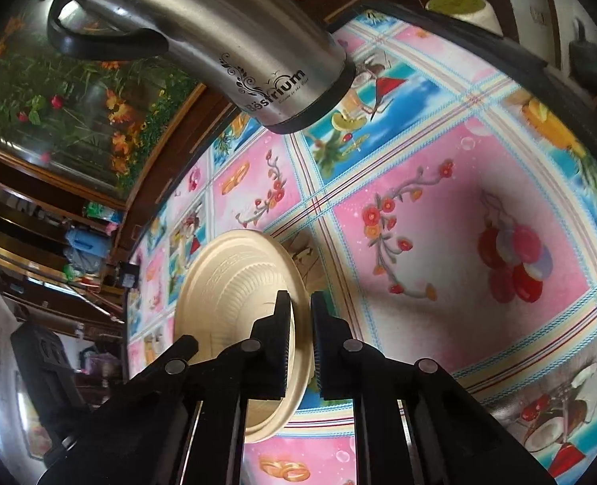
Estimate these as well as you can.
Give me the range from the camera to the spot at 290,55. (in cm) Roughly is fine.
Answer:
16
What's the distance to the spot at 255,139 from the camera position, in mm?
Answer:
286
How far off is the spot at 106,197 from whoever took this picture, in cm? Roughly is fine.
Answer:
112
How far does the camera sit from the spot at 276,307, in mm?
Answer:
107
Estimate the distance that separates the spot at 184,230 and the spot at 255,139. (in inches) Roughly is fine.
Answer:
7
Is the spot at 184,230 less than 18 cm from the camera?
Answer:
Nope
